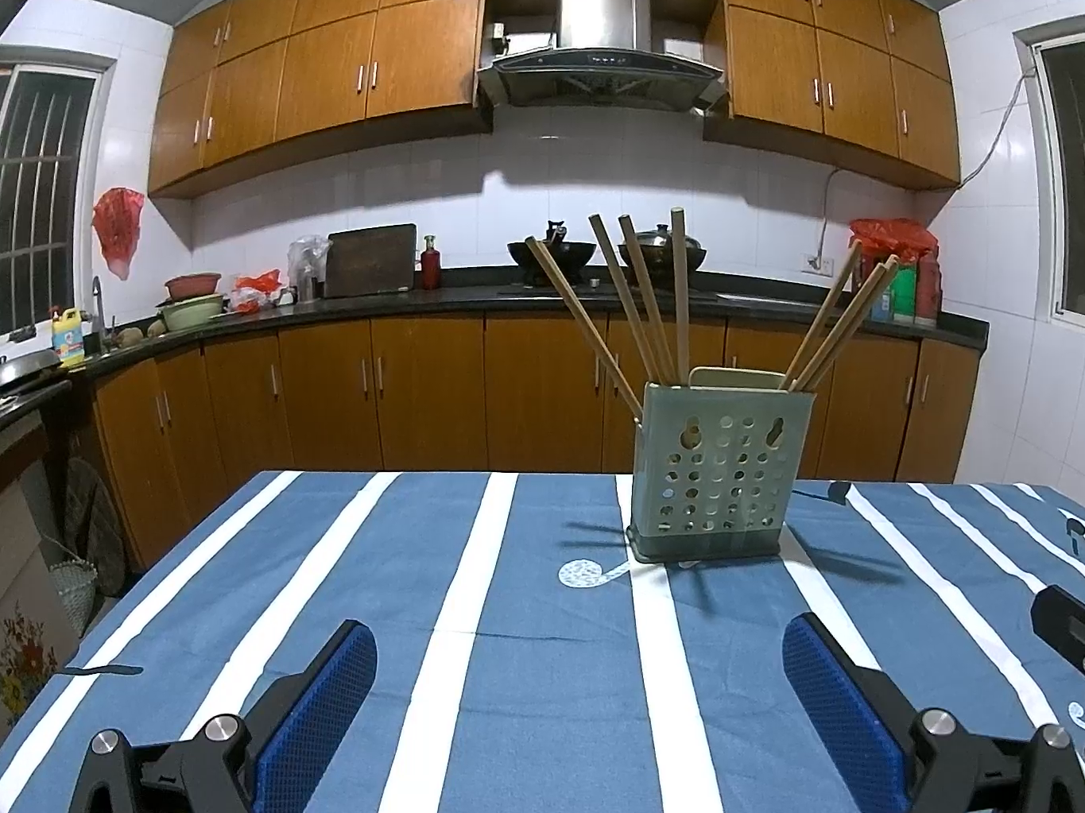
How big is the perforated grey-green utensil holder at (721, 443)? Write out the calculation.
Actual size ≈ 15.8 cm
Edge pixels: (713, 558), (728, 369)
Size in pixels = √((728 − 713)² + (558 − 369)²) = 190 px
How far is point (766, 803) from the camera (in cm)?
18.8
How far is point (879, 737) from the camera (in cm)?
6.2
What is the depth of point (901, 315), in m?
1.760
